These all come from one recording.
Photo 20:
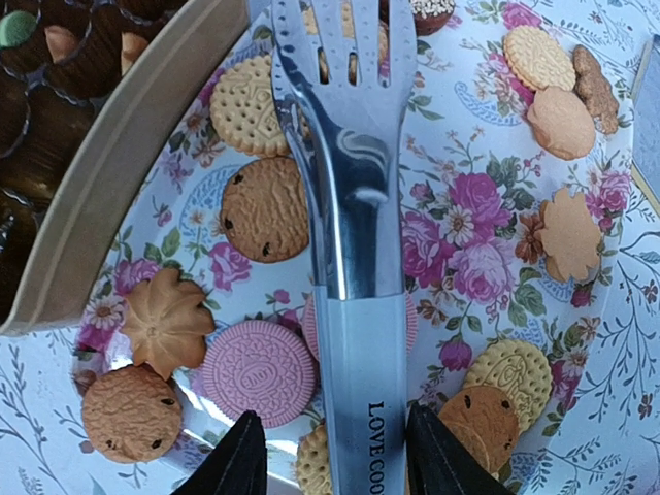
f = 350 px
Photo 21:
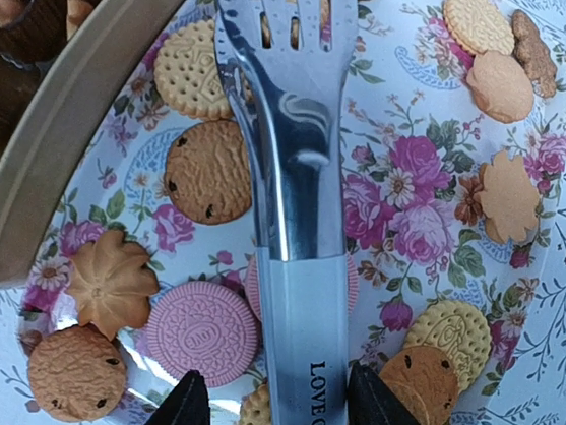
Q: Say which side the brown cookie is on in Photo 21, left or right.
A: left
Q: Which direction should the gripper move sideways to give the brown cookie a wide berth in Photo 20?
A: right
